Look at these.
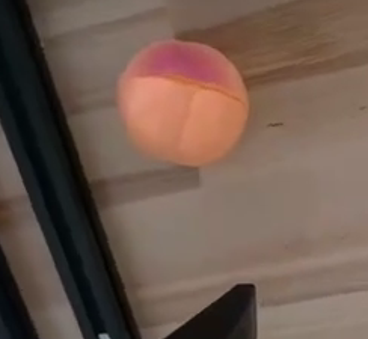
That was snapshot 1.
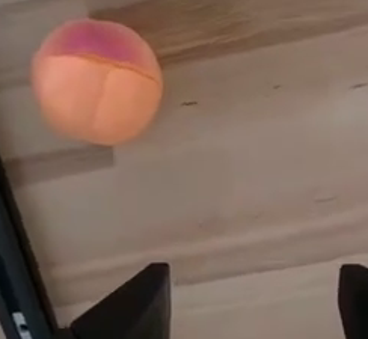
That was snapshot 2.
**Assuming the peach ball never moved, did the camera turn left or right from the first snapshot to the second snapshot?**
right

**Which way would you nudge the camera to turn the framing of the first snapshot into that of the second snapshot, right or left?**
right

